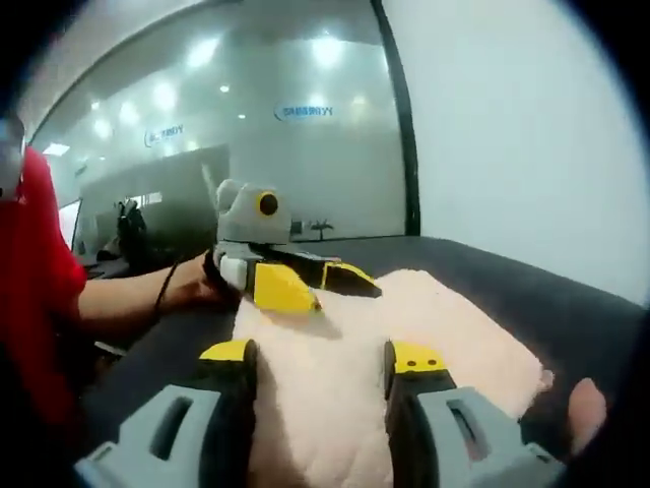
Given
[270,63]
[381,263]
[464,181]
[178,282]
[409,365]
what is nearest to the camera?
[409,365]

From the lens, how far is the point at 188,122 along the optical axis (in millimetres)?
713

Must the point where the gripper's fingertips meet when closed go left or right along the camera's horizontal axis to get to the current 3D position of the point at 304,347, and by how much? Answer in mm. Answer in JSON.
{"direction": "left", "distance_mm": 23}

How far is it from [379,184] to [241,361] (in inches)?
33.96

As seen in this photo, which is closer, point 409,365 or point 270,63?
point 409,365

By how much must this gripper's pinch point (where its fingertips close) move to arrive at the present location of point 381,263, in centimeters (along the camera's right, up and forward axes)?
(10.3, 1.5, 29.6)

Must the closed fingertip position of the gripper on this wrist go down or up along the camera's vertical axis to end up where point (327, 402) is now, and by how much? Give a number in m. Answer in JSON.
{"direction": "down", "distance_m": 0.023}

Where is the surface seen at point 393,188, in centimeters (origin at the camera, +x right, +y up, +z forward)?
(29.0, 23.2, 85.3)

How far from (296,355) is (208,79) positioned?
114.2 centimetres

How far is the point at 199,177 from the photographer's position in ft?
2.52

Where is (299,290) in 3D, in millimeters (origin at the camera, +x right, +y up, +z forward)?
(-14, -26, 119)

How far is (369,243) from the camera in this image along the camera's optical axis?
657mm

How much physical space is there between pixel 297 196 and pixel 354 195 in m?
0.23

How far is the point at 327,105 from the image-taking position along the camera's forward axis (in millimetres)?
763

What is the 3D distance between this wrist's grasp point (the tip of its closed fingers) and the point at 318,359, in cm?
2.6

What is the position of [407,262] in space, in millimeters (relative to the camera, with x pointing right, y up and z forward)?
(171, -39, 419)

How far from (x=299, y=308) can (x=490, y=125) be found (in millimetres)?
623

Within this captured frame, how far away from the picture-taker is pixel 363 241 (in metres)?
0.69

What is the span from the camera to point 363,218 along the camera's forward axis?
0.87 metres

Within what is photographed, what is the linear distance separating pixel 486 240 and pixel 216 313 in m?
0.64

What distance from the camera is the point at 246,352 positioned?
8.9 centimetres

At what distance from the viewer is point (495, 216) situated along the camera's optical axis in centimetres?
43.4

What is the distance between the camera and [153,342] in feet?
0.50

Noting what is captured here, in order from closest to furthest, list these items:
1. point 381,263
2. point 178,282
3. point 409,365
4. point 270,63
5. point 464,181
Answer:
point 409,365
point 178,282
point 381,263
point 464,181
point 270,63

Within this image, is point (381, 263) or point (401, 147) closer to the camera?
point (381, 263)

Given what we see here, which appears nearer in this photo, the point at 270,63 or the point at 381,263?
the point at 381,263

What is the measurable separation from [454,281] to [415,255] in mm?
188
